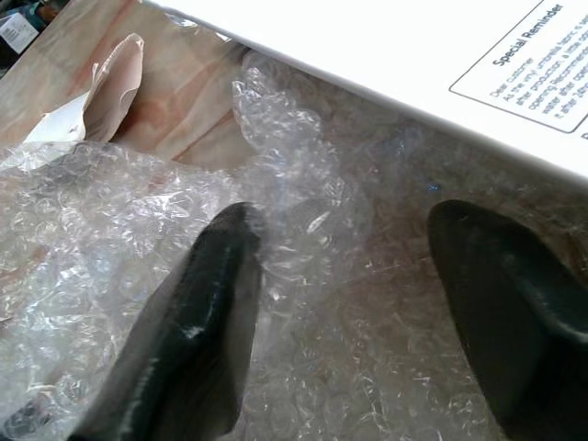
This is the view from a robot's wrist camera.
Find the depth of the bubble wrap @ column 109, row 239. 4.7 inches
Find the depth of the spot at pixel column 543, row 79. 2.7 inches
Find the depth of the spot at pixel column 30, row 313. 4.5 inches
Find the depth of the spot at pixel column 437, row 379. 3.3 inches
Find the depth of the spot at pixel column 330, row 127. 4.3 inches
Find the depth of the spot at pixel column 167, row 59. 9.4 inches
